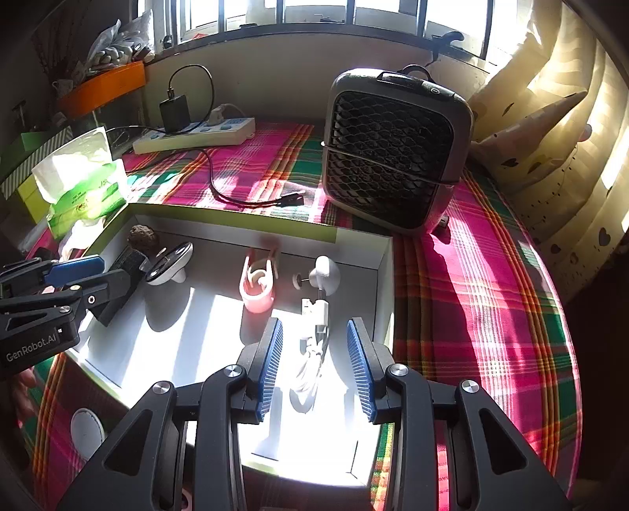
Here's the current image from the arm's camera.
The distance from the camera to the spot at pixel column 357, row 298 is 6 in.
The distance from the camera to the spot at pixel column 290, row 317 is 6 in.
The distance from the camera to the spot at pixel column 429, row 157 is 6 in.
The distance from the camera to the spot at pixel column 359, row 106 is 6 in.
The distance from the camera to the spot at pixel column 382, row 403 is 3 in.
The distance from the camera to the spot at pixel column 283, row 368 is 5 in.
